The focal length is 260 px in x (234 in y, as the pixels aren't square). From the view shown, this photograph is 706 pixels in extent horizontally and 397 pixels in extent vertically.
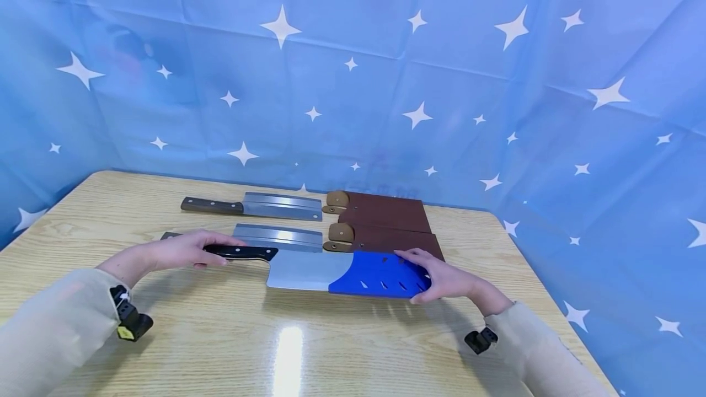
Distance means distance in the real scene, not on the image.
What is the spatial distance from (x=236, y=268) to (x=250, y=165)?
26.0 centimetres

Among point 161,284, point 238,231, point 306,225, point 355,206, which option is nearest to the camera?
point 161,284

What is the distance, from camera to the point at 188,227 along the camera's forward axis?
0.504m

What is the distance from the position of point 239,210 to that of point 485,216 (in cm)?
63.6

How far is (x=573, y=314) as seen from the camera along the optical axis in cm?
52.1

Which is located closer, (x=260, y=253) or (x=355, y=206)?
(x=260, y=253)

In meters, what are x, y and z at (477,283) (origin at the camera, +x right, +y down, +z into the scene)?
(0.196, 0.141, 0.387)

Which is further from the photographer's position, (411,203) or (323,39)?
(411,203)

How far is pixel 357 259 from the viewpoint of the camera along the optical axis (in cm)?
45.1

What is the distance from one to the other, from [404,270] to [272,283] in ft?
0.719

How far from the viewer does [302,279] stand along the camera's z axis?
1.309ft

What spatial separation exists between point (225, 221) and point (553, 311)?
2.258 feet

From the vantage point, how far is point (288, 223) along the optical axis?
1.822 ft

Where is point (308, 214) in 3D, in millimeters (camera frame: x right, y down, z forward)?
(-85, 40, 596)

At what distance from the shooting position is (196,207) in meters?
0.526

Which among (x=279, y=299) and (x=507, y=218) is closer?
(x=279, y=299)

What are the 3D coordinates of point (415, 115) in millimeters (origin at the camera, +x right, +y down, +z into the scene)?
(145, -191, 542)

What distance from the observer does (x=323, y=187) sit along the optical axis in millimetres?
654

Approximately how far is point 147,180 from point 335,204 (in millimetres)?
426

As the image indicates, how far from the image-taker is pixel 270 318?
410mm

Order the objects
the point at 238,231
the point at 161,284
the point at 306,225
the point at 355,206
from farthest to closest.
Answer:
the point at 355,206 → the point at 306,225 → the point at 238,231 → the point at 161,284

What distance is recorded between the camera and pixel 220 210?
53.6 centimetres

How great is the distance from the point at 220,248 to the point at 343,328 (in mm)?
242
